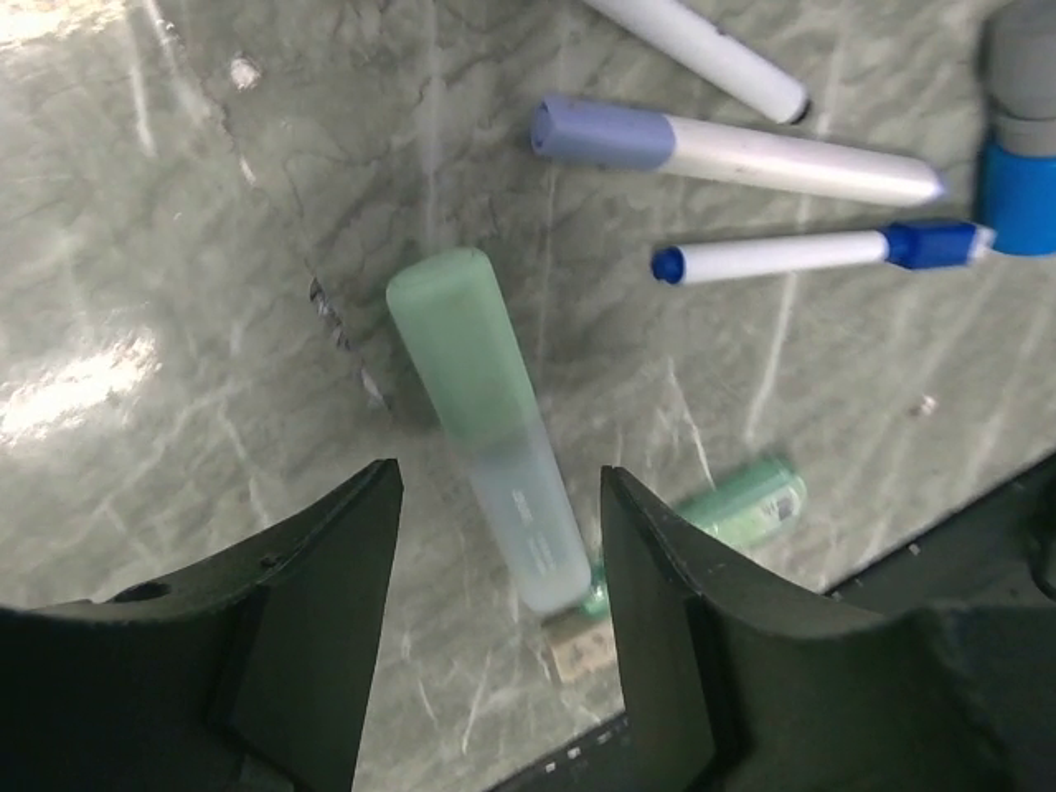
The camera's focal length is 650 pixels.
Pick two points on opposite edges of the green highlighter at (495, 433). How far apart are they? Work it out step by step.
Actual span ≈ 2.2 cm
Edges: (456, 448), (540, 417)
Span in pixels = √((540 - 456)² + (448 - 417)²) = 90 px
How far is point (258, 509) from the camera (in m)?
0.16
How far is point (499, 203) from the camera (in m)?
0.15
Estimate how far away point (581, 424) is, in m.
0.19
